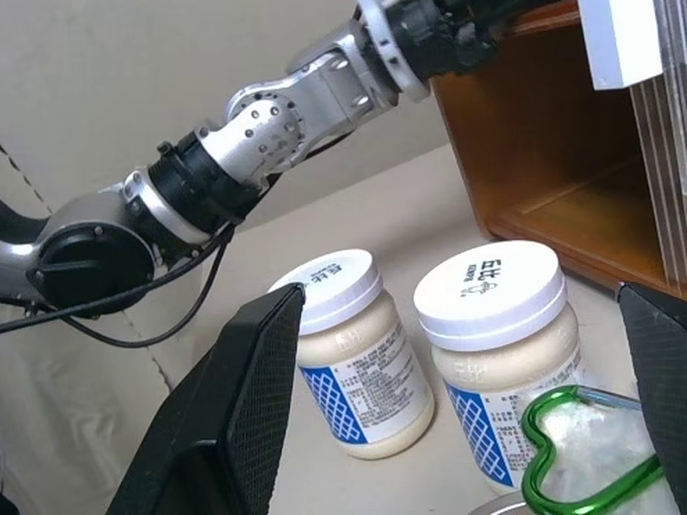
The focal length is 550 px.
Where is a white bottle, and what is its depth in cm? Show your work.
Location: (498, 319)
Endpoints: (447, 384), (578, 341)
Span in the image = √((578 − 447)² + (384 − 341)²) = 138 px
Physical span ≈ 5.1 cm
Distance from the camera = focal length × physical span / span in the image = 550 × 5.1 / 138 = 20.3 cm
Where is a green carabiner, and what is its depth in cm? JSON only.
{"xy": [579, 512], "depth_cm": 10.3}
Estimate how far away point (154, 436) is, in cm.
6.9
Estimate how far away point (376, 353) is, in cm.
25.0
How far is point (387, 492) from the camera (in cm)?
25.3
